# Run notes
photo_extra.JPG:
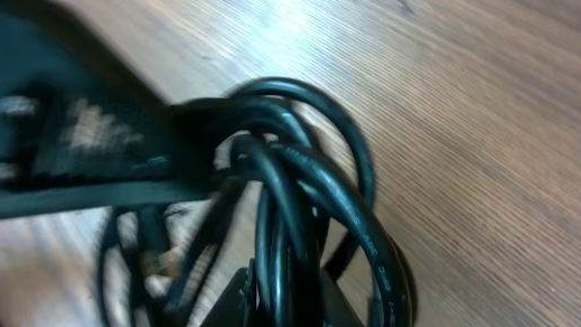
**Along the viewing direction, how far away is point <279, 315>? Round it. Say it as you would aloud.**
Nine centimetres.

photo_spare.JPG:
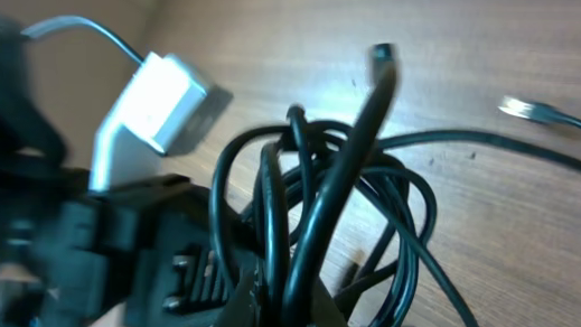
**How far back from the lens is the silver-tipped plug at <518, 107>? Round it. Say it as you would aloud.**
Thirty-two centimetres.

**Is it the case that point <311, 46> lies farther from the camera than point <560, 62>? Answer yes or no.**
Yes.

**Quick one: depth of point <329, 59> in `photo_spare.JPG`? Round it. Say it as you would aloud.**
Forty-six centimetres.

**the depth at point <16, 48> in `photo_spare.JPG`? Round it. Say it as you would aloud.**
Sixteen centimetres.

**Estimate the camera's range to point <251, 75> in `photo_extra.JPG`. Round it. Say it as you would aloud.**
Thirty centimetres.

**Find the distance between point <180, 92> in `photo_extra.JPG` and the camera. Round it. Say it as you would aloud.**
Thirty-two centimetres.

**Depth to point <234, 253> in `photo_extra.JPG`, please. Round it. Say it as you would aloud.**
Twenty-eight centimetres.

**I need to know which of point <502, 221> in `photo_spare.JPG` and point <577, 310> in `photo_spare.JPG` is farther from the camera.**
Point <502, 221> in `photo_spare.JPG`.

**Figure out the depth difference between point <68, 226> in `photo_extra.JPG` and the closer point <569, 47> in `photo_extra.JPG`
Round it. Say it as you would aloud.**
Thirteen centimetres.

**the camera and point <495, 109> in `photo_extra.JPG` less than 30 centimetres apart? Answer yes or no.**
Yes.

